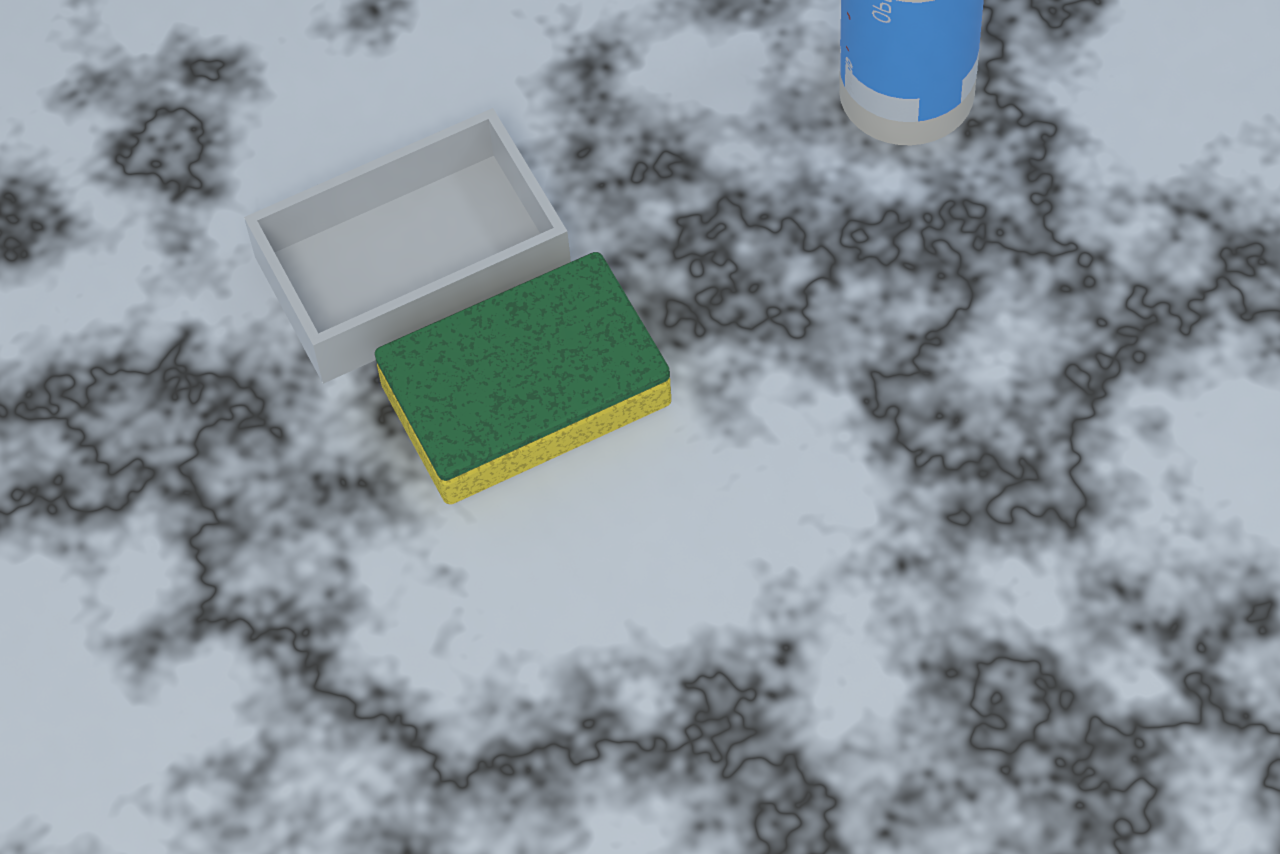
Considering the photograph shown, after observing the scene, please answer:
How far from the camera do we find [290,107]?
3.805ft

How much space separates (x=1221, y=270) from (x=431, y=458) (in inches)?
11.53

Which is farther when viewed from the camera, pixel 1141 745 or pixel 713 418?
pixel 713 418

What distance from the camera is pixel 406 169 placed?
112.2cm

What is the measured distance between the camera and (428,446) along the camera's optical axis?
1057mm

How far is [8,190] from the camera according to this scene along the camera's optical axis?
3.761 feet

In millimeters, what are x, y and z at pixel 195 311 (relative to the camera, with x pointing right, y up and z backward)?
(-161, 42, -1116)

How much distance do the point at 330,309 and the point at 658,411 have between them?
0.413 ft

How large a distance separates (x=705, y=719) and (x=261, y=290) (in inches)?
9.27

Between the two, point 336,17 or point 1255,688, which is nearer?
point 1255,688

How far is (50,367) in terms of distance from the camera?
110.7 centimetres

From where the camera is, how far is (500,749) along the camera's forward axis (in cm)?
102.6

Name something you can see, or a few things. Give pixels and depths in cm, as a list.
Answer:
- sponge (523, 377): 106.9 cm

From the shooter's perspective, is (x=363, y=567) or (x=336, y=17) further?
(x=336, y=17)

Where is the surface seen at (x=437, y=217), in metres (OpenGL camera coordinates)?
(-0.074, 0.077, -1.129)

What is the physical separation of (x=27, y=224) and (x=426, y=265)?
151 mm

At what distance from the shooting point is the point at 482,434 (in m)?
1.06

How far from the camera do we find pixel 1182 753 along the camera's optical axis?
1.01m
